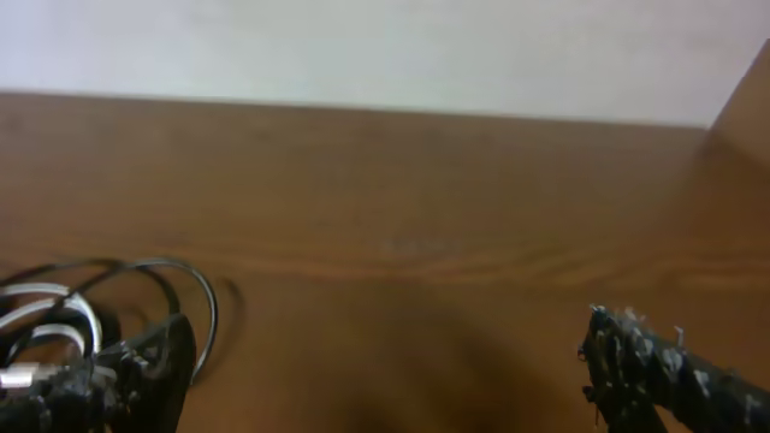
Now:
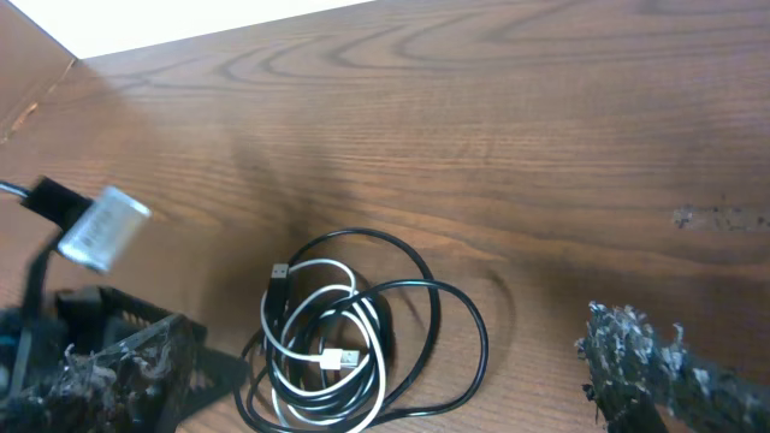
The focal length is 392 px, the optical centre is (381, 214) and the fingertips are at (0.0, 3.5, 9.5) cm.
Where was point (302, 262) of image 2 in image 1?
[14, 290]
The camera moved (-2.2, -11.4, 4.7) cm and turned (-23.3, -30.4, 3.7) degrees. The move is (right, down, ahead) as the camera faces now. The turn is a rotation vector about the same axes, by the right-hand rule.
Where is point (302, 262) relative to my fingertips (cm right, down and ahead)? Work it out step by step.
Match in image 1: (14, 290)
Lens distortion: small
Corrected for the turn = (14, 290) rotated by (23.3, 30.4, -3.7) degrees = (293, 138)
Parallax in y = 138 − 262 = -124 px
Pixels from centre = 138 − 214 = -76 px
Depth = (focal length × move down − pixels from centre × move ahead) ÷ parallax = (392 × (-11.4) − (-76) × 4.7) ÷ (-124) = (-4468.8 − (-357.2)) ÷ (-124) = -4111.6 ÷ (-124) = 33.2 cm
Right of the camera = (x − centre x) × depth ÷ focal length = (302 − 381) × 33.2 ÷ 392 = -6.7 cm
Down from the camera = (y − centre y) × depth ÷ focal length = (262 − 214) × 33.2 ÷ 392 = 4.1 cm
From the fingertips = (right, down, depth) − fingertips = (-6.7, 4.1, 33.2) − (0.0, 3.5, 9.5) = (-6.7, 0.6, 23.7) cm
Between the fingers? no
